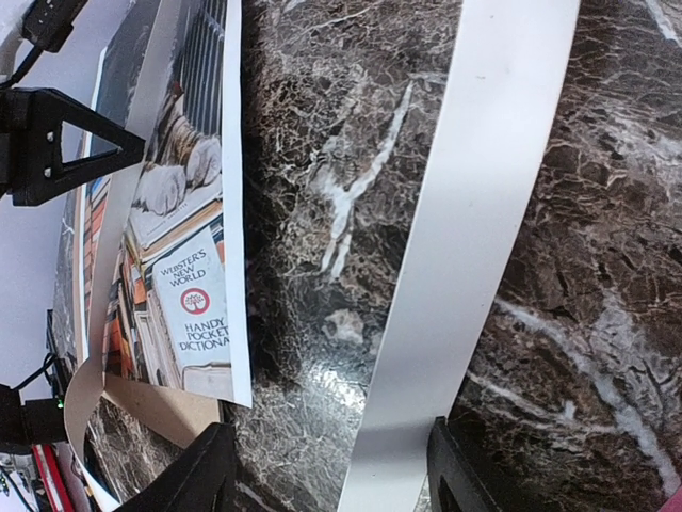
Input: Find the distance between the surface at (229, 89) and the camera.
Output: Roughly 158 mm
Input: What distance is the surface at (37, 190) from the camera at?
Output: Roughly 161 mm
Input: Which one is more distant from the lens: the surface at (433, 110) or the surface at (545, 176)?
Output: The surface at (433, 110)
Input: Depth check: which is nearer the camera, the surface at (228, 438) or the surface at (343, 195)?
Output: The surface at (228, 438)
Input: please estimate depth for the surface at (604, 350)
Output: Roughly 71 mm
